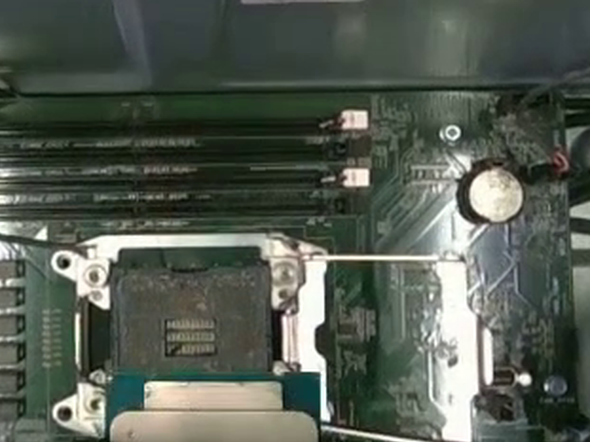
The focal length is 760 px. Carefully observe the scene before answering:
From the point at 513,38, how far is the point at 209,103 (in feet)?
0.36

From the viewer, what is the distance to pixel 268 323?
28.0cm

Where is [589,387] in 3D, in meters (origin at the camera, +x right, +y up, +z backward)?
(0.112, -0.064, -0.316)

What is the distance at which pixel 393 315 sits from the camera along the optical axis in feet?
0.96

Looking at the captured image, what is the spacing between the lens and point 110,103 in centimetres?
27.7

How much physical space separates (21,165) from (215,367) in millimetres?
103

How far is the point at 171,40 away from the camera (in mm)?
210

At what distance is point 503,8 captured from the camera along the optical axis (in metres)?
0.20

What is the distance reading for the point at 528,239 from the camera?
30.0 cm

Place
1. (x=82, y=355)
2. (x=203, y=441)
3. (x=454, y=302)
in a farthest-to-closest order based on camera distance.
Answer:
(x=454, y=302) > (x=82, y=355) > (x=203, y=441)

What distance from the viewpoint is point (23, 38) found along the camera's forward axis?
20.8cm

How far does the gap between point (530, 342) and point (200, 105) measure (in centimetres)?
15.1

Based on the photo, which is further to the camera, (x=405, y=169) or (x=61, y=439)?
(x=405, y=169)

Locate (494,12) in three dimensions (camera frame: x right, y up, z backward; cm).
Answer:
(5.0, 5.3, -19.9)

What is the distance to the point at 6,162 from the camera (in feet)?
0.88

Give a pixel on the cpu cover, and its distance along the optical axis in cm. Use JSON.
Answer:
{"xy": [393, 355], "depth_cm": 29.1}

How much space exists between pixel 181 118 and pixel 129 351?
3.48 inches

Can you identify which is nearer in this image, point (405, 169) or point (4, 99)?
point (4, 99)
